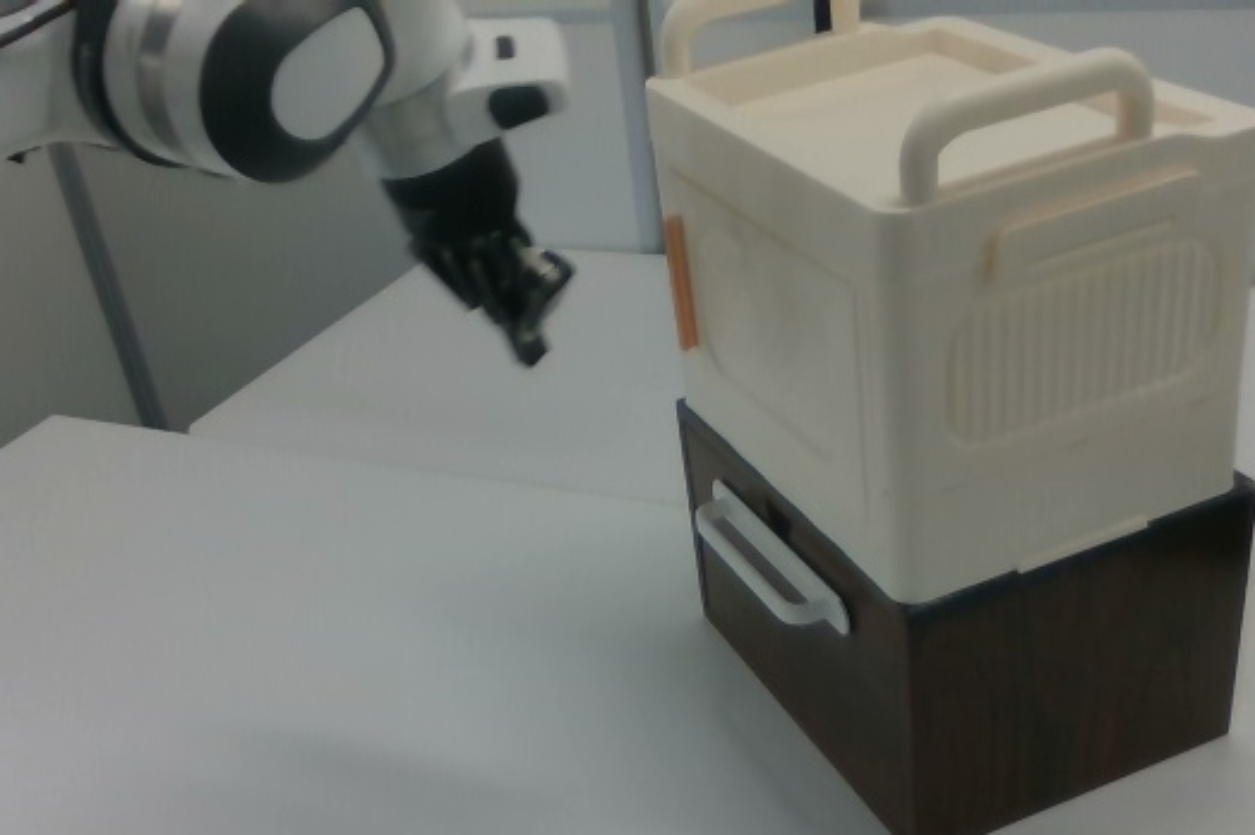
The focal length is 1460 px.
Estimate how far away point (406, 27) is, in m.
0.742
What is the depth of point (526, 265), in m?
0.869
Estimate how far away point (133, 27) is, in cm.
69.1
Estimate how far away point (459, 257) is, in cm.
89.3
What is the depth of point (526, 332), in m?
0.933
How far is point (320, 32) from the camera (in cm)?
68.0
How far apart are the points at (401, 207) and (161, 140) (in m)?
0.159
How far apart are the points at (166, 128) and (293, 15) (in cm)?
8.3
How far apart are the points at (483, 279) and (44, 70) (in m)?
0.272
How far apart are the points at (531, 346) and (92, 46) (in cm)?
32.8
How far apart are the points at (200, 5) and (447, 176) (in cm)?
17.6
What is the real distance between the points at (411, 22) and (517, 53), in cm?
6.9
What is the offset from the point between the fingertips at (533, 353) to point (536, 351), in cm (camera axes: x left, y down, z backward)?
-0.3, 0.1, 2.0
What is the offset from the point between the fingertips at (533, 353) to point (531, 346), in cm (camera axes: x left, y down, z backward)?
0.0, -0.2, 2.1
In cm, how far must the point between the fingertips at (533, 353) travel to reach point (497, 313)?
4.7
